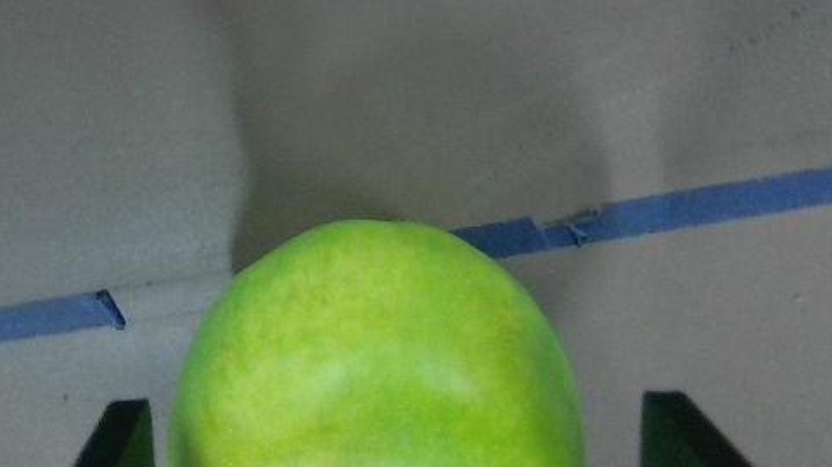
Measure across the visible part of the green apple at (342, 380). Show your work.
Actual span ≈ 7.4 cm
Endpoints: (179, 380), (571, 380)
Span in the image = 571 − 179 = 392 px
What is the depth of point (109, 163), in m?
0.183
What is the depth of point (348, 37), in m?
0.172
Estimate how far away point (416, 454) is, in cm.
13.0
